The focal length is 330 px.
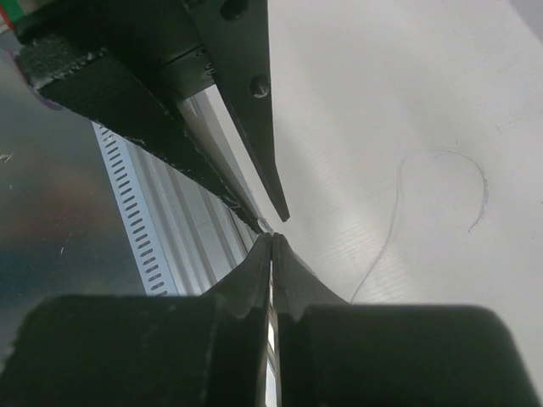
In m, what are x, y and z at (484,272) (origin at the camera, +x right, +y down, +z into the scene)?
(0.207, 0.063, 0.319)

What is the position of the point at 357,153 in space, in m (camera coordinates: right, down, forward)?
(0.096, -0.061, 0.373)

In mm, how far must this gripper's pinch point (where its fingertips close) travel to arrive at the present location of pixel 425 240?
246

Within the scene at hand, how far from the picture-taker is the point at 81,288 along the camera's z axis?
41.3 cm

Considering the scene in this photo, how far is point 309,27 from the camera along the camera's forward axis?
1.395 ft

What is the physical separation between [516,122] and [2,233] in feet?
2.146

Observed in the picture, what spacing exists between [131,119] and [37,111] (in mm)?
519

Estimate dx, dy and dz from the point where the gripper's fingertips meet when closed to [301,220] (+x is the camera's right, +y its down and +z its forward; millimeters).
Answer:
(34, -4, 221)

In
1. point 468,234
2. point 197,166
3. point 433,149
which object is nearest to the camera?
point 197,166

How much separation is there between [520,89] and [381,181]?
17.6cm

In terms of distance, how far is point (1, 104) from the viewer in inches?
20.46

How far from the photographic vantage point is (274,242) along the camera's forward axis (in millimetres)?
136

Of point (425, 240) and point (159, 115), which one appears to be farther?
point (425, 240)

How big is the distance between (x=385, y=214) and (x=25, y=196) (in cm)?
48.4

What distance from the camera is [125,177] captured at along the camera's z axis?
17.10 inches

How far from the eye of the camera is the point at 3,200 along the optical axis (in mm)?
471

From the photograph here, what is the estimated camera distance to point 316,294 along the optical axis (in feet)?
0.274

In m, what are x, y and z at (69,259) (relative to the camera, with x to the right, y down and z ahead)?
(-0.262, 0.067, 0.425)

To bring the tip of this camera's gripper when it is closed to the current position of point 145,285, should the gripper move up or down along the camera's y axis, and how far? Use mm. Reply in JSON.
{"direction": "down", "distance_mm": 75}

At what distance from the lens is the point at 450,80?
369 millimetres

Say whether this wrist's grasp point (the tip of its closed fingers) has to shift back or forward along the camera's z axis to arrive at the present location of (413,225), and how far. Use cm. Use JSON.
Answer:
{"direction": "forward", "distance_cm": 19.4}

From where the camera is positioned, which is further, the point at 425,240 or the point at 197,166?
the point at 425,240

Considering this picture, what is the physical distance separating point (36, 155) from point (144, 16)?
0.502 metres

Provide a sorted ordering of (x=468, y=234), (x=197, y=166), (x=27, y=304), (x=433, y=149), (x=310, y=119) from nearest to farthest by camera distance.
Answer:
1. (x=197, y=166)
2. (x=468, y=234)
3. (x=433, y=149)
4. (x=310, y=119)
5. (x=27, y=304)

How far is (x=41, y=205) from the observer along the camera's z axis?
0.455m

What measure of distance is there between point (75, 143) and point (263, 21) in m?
0.464

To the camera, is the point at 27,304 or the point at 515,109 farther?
the point at 27,304
